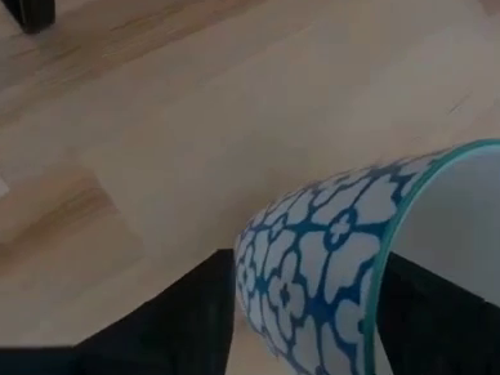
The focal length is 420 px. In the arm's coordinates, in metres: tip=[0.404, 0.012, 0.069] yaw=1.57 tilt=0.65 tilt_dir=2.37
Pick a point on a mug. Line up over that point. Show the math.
Mug: pixel (320, 264)
Spot straight below the gripper: (211, 258)
Offset right in the picture ≈ -0.006 m, after correcting for the viewing angle (in raw pixels, the point is right of the landing spot)
Offset up in the picture ≈ 0.003 m
Picture right, in the arm's axes = (cos(yaw), sin(yaw)) = (cos(1.57), sin(1.57)) = (0.001, 1.000)
Picture up, in the arm's axes = (-sin(yaw), cos(yaw)) = (-1.000, 0.001)
Move = offset right × picture right + offset up × picture up = -0.006 × (0.001, 1.000) + 0.003 × (-1.000, 0.001) = (-0.003, -0.006) m
Target = tip + move = (0.404, 0.012) + (-0.003, -0.006) = (0.401, 0.006) m
Distance to move = √((-0.003)² + (-0.006)²) = 0.007 m
Lined up to begin with (within 0.02 m)? 0.007 < 0.02, so yes
